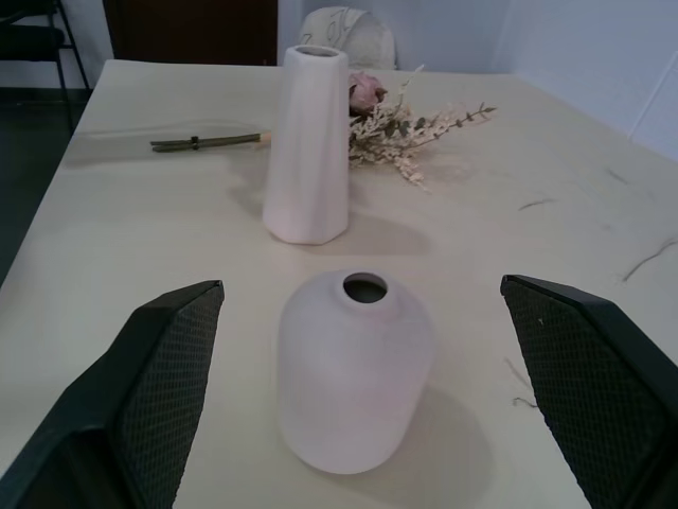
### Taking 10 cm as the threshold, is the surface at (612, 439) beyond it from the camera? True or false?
False.

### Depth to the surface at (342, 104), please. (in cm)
30.3 cm.

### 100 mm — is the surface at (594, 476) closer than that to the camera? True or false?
True.

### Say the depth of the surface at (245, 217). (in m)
0.380 m.

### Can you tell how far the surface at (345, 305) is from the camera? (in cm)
17.3 cm.

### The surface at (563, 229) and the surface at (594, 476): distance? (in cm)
41.6 cm.

